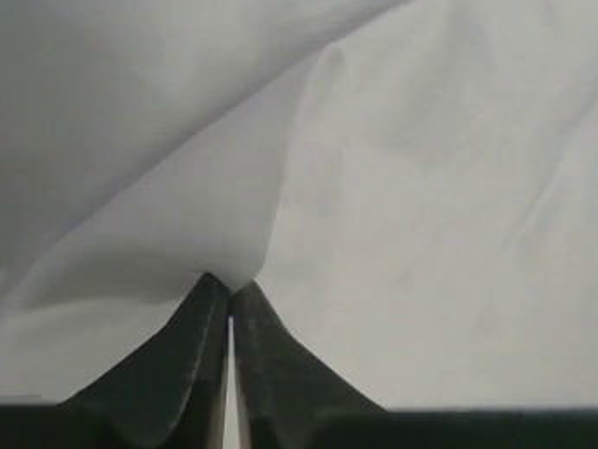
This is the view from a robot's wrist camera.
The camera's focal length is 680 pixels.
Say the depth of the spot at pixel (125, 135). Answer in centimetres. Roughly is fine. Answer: 13 cm
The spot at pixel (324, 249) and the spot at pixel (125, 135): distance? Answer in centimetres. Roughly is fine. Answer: 6 cm
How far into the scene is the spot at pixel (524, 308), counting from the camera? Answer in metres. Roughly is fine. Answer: 0.20 m
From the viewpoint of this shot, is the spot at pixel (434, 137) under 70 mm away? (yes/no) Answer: no
